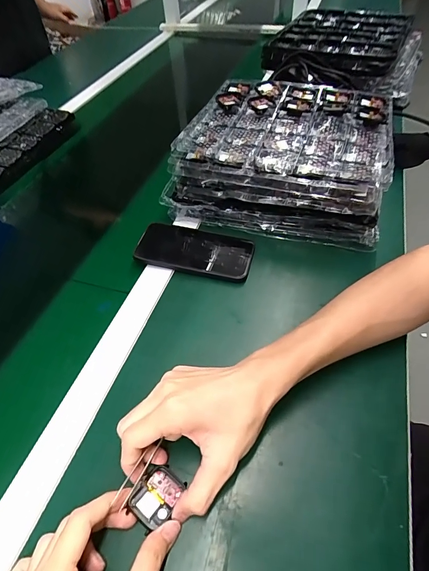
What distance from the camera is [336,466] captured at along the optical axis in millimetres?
310

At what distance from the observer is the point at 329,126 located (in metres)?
0.491

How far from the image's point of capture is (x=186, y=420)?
277 millimetres

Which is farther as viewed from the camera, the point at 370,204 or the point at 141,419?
the point at 370,204

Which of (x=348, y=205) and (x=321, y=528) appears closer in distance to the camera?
(x=321, y=528)

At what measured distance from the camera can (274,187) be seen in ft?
1.479

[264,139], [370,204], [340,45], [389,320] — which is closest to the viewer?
[389,320]

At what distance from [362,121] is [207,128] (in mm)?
227

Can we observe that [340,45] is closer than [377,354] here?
No

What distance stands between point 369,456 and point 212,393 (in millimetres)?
158

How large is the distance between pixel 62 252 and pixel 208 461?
0.631 metres

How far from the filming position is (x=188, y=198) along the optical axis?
497mm

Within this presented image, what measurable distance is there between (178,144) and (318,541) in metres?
0.464

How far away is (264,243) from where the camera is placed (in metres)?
0.507

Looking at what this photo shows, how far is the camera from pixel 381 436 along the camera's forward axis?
1.064 feet

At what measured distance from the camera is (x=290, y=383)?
31.6 cm

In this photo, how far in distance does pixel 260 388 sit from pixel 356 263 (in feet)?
0.863

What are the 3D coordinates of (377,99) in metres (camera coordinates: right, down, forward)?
(0.254, -0.290, 0.531)

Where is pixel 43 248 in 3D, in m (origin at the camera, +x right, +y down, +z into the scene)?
(-0.370, -0.080, 0.734)

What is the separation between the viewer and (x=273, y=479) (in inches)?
12.04

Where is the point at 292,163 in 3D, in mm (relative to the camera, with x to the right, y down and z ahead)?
(99, -156, 433)

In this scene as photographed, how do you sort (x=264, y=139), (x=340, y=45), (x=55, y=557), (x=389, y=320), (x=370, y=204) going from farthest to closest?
1. (x=340, y=45)
2. (x=264, y=139)
3. (x=370, y=204)
4. (x=389, y=320)
5. (x=55, y=557)

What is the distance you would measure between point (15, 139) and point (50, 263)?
26.2 cm
